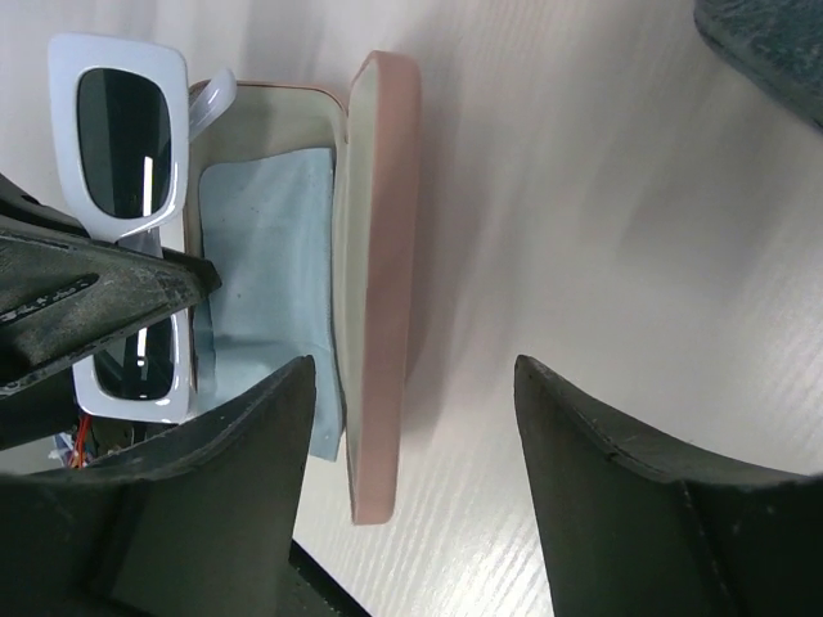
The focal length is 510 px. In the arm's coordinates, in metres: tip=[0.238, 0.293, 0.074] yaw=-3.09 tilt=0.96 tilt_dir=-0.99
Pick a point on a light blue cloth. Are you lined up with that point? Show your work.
Light blue cloth: at (264, 208)
Going straight down, the gripper lands at: (502, 342)
Error right in the picture ≈ -0.095 m
Error up in the picture ≈ 0.055 m
Picture right, in the arm's axes = (cos(yaw), sin(yaw)) = (cos(-3.09), sin(-3.09)) = (-0.999, -0.052)
Picture up, in the arm's axes = (-sin(yaw), cos(yaw)) = (0.052, -0.999)
Move = error right * picture right + error up * picture up = -0.095 * (-0.999, -0.052) + 0.055 * (0.052, -0.999) = (0.098, -0.050) m
Goal = tip + move = (0.238, 0.293) + (0.098, -0.050) = (0.336, 0.243) m
Distance to move = sqrt(0.098^2 + (-0.050)^2) = 0.110 m
Lined up (within 0.02 m)? 0.110 >= 0.02, so no
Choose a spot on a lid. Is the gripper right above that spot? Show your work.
Lid: at (376, 215)
Going straight down, the gripper lands at: (502, 342)
Error right in the picture ≈ -0.015 m
Error up in the picture ≈ 0.046 m
Picture right, in the arm's axes = (cos(yaw), sin(yaw)) = (cos(-3.09), sin(-3.09)) = (-0.999, -0.052)
Picture up, in the arm's axes = (-sin(yaw), cos(yaw)) = (0.052, -0.999)
Move = error right * picture right + error up * picture up = -0.015 * (-0.999, -0.052) + 0.046 * (0.052, -0.999) = (0.017, -0.045) m
Goal = tip + move = (0.238, 0.293) + (0.017, -0.045) = (0.255, 0.248) m
Distance to move = sqrt(0.017^2 + (-0.045)^2) = 0.048 m
Lined up (within 0.02 m)? 0.048 >= 0.02, so no
